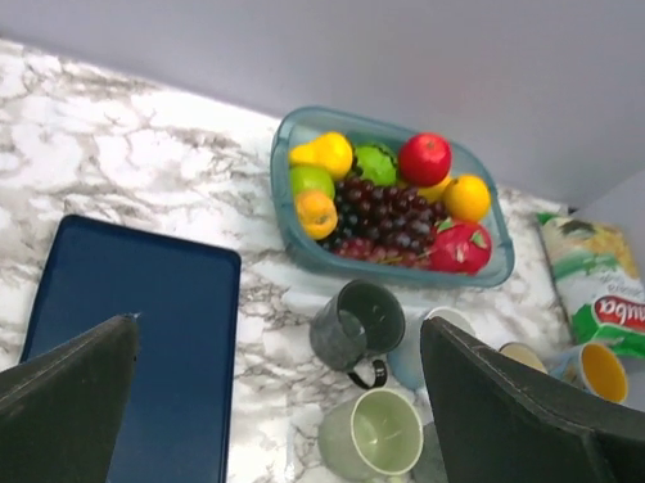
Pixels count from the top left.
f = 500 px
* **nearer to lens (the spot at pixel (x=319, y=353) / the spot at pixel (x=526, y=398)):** The spot at pixel (x=526, y=398)
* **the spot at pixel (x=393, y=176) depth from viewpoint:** 73 cm
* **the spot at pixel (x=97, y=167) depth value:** 61 cm
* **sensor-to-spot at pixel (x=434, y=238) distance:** 69 cm
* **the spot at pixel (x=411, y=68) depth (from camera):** 73 cm
